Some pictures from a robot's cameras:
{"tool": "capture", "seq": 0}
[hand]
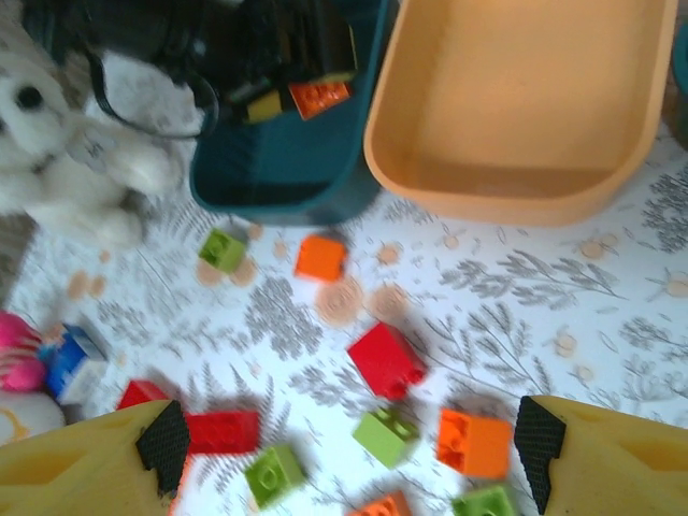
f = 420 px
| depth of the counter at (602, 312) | 0.249 m |
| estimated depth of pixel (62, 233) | 0.437 m |
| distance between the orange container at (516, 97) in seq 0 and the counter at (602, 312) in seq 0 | 0.166 m |
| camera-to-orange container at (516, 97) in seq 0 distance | 0.310 m |
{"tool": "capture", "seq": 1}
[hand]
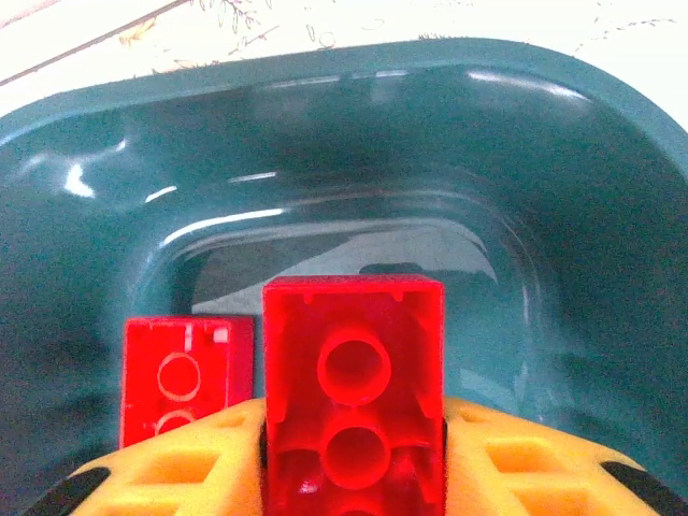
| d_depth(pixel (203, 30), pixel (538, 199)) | 0.038 m |
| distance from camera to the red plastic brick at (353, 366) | 0.074 m |
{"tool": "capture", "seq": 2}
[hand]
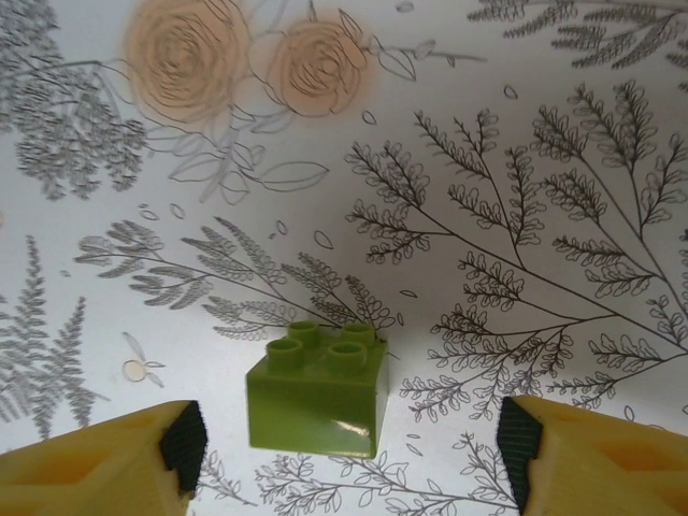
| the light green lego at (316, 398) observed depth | 0.097 m |
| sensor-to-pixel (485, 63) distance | 0.109 m |
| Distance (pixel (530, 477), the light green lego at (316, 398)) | 0.047 m |
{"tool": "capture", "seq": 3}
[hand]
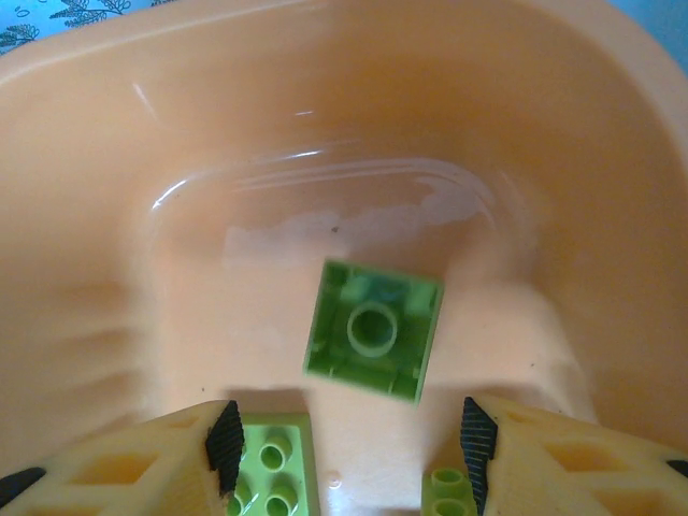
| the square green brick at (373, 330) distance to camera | 0.120 m |
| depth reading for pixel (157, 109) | 0.104 m |
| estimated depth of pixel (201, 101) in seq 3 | 0.104 m |
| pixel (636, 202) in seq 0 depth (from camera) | 0.257 m |
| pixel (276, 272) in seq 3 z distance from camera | 0.139 m |
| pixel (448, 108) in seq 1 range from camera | 0.091 m |
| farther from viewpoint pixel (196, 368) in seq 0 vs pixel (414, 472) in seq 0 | pixel (196, 368) in seq 0 |
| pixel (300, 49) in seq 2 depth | 0.117 m |
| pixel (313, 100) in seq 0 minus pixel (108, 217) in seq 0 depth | -0.062 m |
